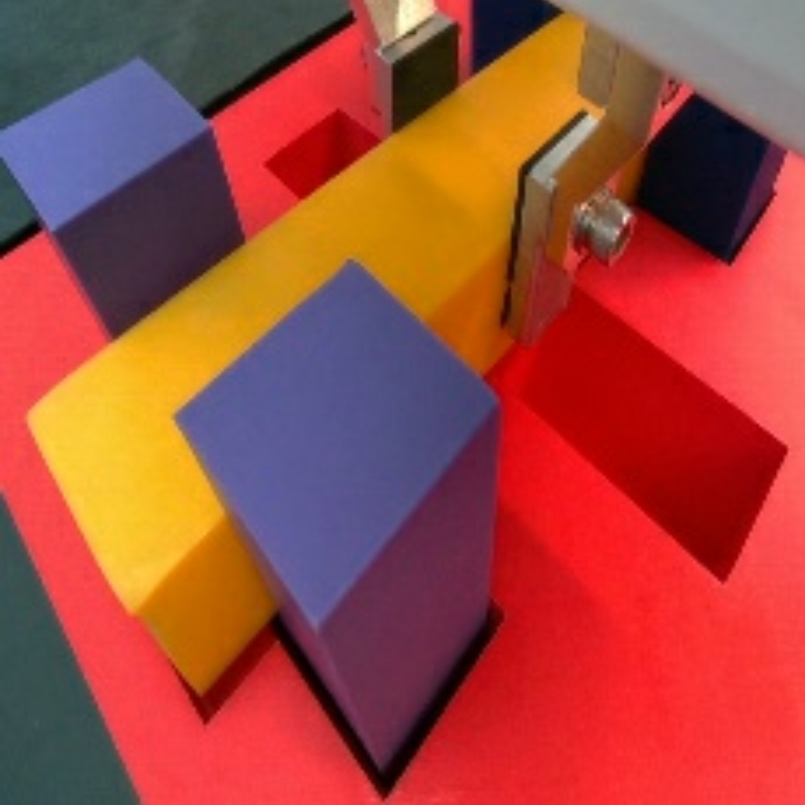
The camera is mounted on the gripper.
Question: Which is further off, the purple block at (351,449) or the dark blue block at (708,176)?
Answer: the dark blue block

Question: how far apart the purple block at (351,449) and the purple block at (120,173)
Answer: 6.3 cm

